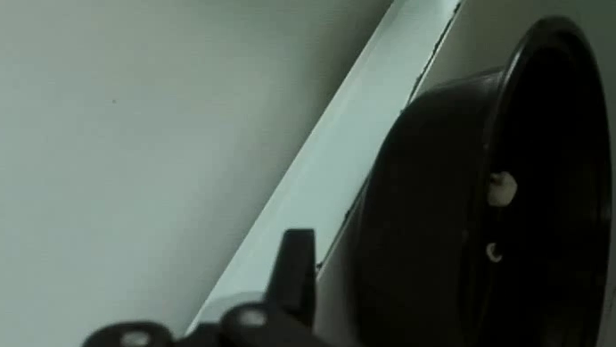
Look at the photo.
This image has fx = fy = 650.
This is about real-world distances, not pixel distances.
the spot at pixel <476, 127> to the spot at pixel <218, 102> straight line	4 inches
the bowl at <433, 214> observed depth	8 inches
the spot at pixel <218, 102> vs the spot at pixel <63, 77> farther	the spot at pixel <218, 102>
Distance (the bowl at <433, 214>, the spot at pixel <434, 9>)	6 inches
